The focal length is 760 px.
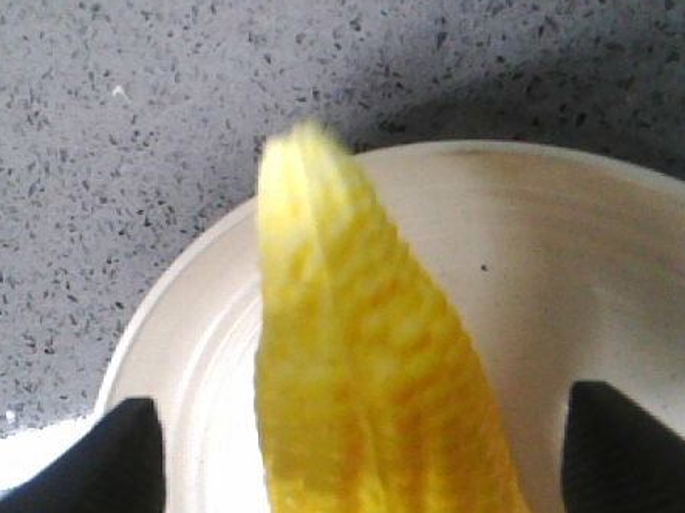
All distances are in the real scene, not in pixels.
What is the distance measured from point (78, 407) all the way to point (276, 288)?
13.4 cm

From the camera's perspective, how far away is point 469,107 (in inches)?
6.64

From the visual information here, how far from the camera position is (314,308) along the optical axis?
12.6 cm

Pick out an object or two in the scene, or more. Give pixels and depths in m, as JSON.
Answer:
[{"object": "white plate", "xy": [628, 249], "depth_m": 0.151}, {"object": "corn cob", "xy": [381, 450], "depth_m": 0.128}]

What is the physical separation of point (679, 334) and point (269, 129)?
0.104 meters

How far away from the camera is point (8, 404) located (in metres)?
0.244

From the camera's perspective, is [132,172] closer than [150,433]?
No

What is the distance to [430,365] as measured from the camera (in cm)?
12.9

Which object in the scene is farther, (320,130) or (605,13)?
(320,130)

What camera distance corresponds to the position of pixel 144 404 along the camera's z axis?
0.367 ft

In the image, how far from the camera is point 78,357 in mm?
230

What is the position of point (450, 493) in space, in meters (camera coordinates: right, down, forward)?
(0.019, 0.041, 0.131)

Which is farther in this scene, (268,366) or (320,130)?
(320,130)

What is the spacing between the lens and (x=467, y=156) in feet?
0.494

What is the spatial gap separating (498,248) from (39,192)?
0.136m

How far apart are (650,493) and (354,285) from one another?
5.5 cm

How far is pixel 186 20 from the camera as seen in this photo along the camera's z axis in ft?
0.642

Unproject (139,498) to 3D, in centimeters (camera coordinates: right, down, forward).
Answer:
(-2.8, 3.3, 10.8)
